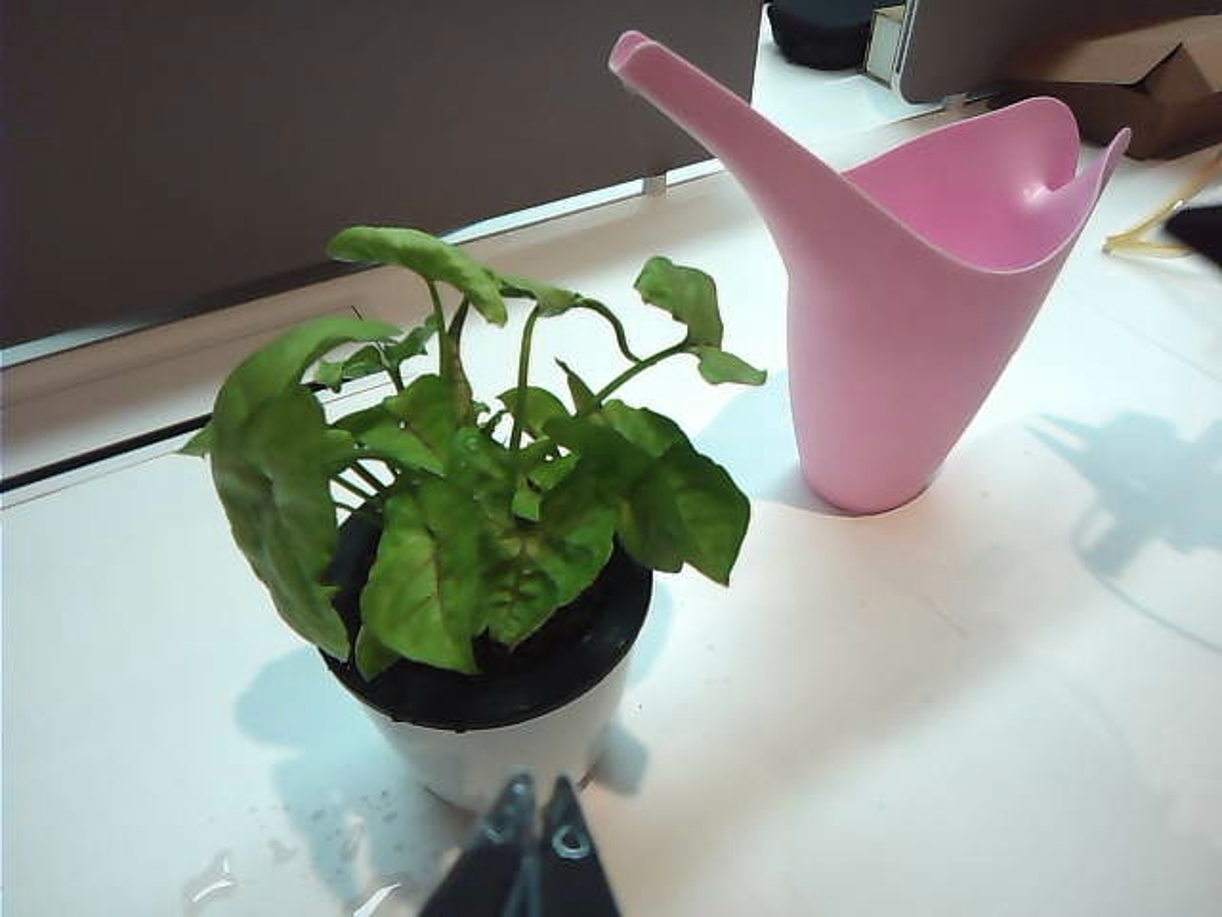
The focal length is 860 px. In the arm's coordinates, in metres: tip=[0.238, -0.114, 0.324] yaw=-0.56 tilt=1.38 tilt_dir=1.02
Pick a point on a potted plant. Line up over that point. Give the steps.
Potted plant: pixel (480, 553)
Spot straight below the gripper: below the picture
Gap right in the picture ≈ -0.038 m
Gap up in the picture ≈ 0.126 m
Picture right, in the arm's axes = (cos(yaw), sin(yaw)) = (cos(-0.56), sin(-0.56)) = (0.847, -0.531)
Picture up, in the arm's axes = (-sin(yaw), cos(yaw)) = (0.531, 0.847)
Move = gap right * picture right + gap up * picture up = -0.038 * (0.847, -0.531) + 0.126 * (0.531, 0.847) = (0.035, 0.127) m
New position = tip + move = (0.238, -0.114) + (0.035, 0.127) = (0.273, 0.013) m
Distance to move = sqrt(0.035^2 + 0.127^2) = 0.132 m
Lined up to begin with (within 0.02 m)? 0.132 >= 0.02, so no
